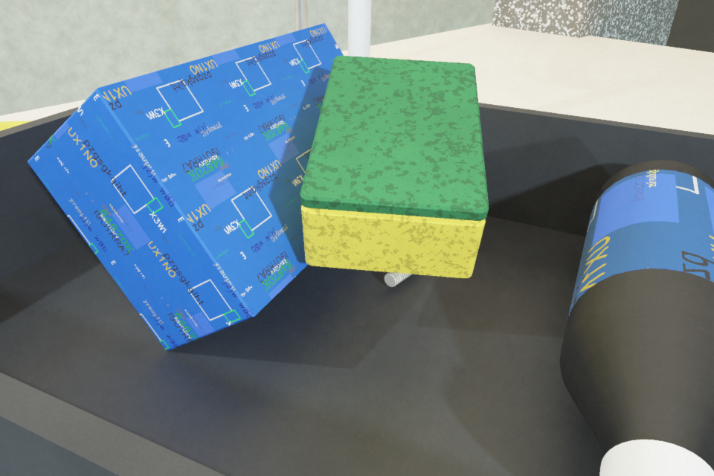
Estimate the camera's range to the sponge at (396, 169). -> 21.6 centimeters
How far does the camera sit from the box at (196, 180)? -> 21.5 centimeters
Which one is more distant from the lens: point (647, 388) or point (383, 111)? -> Point (383, 111)
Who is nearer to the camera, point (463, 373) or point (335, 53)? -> Point (463, 373)
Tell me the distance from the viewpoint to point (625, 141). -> 31.5 centimeters
